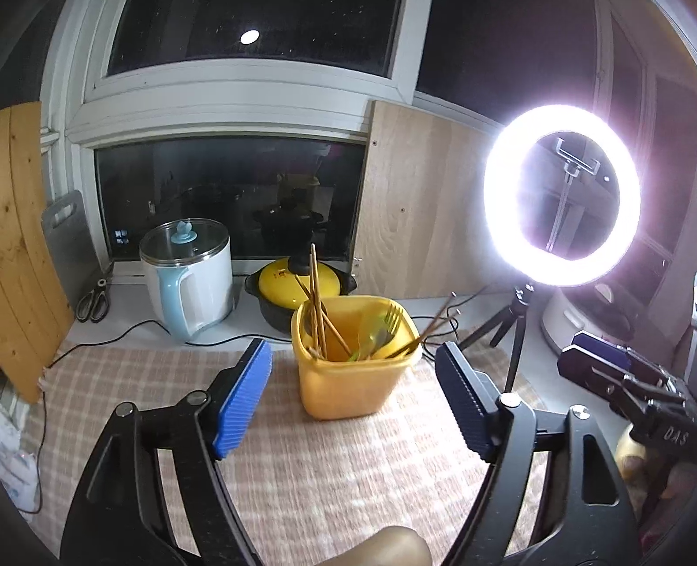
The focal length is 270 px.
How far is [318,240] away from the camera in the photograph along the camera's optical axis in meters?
0.636

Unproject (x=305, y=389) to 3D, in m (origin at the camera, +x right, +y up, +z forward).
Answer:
(-0.052, -0.129, 0.310)

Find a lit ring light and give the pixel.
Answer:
[561,196]

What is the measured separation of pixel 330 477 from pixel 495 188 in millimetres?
424

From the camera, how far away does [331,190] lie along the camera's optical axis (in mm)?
574

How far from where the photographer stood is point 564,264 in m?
0.308

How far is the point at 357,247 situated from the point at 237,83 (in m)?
0.393

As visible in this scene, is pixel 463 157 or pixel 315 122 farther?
pixel 463 157

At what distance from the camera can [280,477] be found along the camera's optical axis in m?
0.260

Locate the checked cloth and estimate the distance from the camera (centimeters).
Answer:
(350, 471), 28.2 centimeters

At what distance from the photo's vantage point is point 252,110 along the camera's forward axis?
381 millimetres

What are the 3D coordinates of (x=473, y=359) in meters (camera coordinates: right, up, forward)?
(0.246, -0.153, 0.483)

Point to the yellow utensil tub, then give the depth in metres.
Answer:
(354, 375), 0.275 metres

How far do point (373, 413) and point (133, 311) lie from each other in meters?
0.491

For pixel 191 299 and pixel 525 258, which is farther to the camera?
pixel 191 299

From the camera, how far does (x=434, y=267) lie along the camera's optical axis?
2.003 feet

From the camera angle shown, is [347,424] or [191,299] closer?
[347,424]

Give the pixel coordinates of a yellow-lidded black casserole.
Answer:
[293,287]

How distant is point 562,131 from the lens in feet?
0.749

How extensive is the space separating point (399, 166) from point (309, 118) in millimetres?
191

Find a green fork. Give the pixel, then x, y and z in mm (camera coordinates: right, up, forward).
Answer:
[385,328], at (50, -62, 361)

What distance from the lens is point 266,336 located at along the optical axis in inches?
17.82
